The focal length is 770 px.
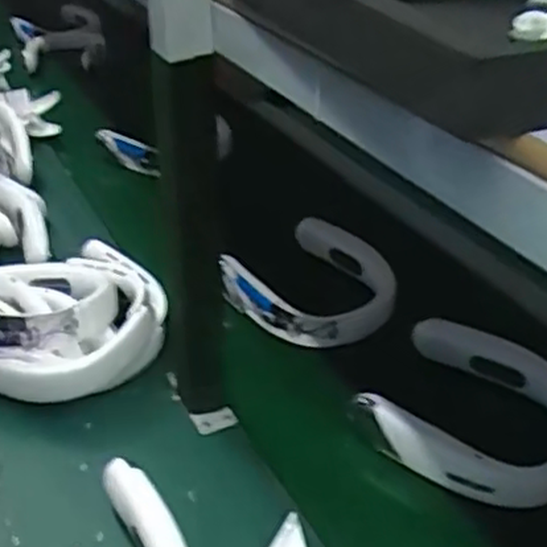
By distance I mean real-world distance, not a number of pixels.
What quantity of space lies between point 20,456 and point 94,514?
120 mm

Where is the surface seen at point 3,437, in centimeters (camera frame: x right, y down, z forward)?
(-28.5, 17.3, 80.8)

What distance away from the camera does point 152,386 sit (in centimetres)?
86.4

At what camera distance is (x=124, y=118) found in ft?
4.135

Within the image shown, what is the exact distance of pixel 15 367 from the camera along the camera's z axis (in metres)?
0.820

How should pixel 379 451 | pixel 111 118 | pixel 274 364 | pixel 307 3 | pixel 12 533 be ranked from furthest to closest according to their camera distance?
pixel 111 118, pixel 274 364, pixel 379 451, pixel 12 533, pixel 307 3

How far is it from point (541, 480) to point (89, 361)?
452 mm

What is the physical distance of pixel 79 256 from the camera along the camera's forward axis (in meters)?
0.996

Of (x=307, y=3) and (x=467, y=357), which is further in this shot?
(x=467, y=357)

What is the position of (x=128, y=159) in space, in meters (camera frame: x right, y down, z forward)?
(-0.252, -0.198, 1.308)

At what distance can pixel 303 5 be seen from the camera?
0.462m

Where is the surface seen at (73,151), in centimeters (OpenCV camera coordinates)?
(-36.8, -22.3, 136.8)

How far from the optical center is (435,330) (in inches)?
35.24

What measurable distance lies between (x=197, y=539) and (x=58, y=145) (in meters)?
0.858

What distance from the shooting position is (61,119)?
1356mm

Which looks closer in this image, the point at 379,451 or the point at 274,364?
the point at 379,451

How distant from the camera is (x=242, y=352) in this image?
99.5 centimetres

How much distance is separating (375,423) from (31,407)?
0.365 m

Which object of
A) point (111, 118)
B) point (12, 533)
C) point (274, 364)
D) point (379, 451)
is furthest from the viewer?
point (111, 118)

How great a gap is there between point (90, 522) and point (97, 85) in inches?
39.19

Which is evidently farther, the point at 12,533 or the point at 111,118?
the point at 111,118

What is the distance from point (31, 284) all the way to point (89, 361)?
0.562 ft

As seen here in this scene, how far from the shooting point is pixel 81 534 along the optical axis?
0.714 m
